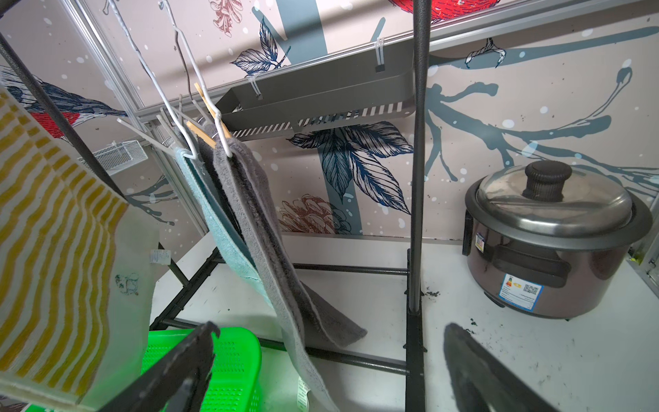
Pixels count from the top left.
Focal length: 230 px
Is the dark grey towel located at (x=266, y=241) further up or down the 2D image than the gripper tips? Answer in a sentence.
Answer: The dark grey towel located at (x=266, y=241) is further up in the 2D image.
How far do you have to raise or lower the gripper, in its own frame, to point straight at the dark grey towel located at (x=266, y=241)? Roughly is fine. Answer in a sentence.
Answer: The TCP, moving up or down in the gripper frame to center on the dark grey towel located at (x=266, y=241), needs to go 4 cm down.
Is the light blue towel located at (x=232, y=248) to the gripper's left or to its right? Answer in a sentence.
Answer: I'm going with left.
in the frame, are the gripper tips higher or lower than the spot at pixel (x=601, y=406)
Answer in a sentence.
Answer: In the frame, the gripper tips appear higher than the spot at pixel (x=601, y=406).
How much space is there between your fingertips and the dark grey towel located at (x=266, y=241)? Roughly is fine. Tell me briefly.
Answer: Estimated at 13 cm.
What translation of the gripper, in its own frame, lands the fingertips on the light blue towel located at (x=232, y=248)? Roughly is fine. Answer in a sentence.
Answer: Move the gripper 13 cm left, 10 cm down and 19 cm forward.
